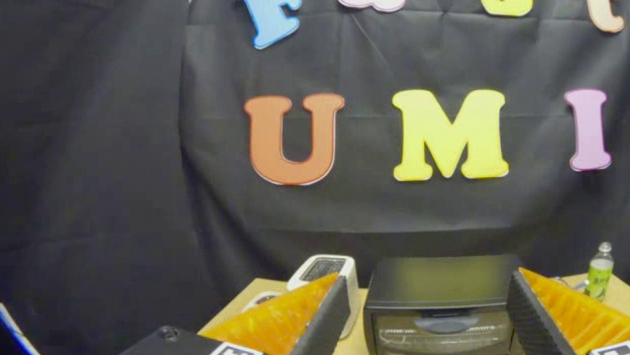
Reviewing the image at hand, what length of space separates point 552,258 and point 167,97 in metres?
1.46

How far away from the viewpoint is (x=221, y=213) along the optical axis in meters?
1.09

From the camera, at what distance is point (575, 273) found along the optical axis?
0.81 metres

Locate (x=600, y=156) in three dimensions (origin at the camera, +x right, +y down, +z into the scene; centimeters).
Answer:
(90.1, -5.9, 74.7)

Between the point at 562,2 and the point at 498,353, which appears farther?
the point at 562,2

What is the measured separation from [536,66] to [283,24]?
860 millimetres

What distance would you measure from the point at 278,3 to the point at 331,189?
0.74m

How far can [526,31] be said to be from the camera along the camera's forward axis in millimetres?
785

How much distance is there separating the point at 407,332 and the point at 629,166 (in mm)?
977

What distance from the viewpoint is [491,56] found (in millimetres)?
829

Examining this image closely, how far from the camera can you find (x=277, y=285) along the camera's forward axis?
1.05 metres

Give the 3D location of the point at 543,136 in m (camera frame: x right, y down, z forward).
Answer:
(0.689, -0.139, 0.806)

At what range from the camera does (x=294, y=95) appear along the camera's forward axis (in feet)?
3.27

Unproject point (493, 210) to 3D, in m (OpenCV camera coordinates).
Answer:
(0.524, 0.126, 0.867)

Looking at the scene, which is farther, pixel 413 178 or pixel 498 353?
pixel 413 178

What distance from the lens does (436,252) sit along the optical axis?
0.92 metres

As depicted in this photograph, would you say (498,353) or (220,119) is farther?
(220,119)

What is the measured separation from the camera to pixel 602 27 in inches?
26.97

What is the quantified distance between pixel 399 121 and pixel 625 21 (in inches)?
40.13

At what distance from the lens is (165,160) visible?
1.05 m

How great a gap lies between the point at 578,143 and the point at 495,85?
1.165ft
